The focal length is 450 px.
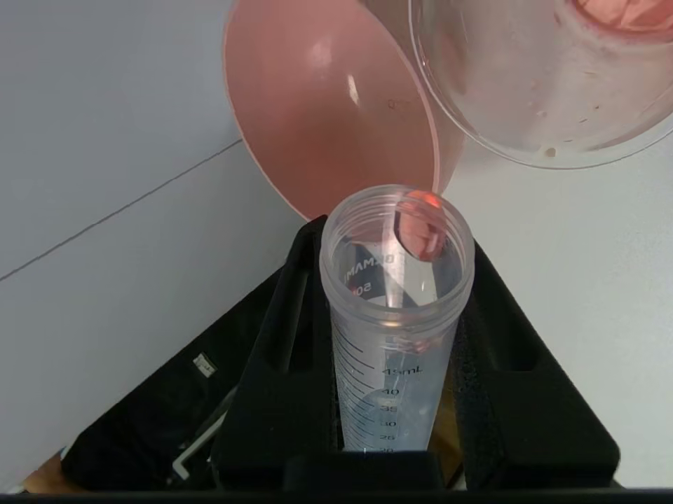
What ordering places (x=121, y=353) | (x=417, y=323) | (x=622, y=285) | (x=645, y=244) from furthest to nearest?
(x=121, y=353), (x=622, y=285), (x=645, y=244), (x=417, y=323)

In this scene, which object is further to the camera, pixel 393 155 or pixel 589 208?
pixel 393 155

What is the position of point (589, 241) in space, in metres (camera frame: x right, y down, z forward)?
(0.148, -0.006, 0.260)

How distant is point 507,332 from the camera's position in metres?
0.09

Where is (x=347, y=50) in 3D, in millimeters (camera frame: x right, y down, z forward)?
(7, -119, 264)

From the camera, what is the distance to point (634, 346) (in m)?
0.28

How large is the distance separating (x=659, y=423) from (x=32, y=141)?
45.1 centimetres

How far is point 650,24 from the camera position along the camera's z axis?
0.18 meters

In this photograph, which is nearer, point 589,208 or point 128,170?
point 589,208

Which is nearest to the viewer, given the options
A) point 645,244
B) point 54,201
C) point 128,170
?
point 645,244

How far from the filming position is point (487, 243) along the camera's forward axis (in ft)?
1.03

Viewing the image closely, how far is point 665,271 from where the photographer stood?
23.9 centimetres

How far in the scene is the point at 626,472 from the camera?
359 millimetres

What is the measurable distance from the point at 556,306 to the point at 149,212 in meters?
0.35

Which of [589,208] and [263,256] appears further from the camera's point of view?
[263,256]

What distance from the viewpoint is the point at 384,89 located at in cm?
27.7

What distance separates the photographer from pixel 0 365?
39.3cm

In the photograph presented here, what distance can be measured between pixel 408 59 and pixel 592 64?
0.09m

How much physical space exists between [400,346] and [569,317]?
25.5cm

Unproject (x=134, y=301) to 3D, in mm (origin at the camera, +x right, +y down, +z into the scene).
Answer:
(-221, 54, 502)

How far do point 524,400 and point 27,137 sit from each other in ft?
1.03

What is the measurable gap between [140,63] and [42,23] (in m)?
0.07

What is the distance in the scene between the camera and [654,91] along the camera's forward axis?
193 mm
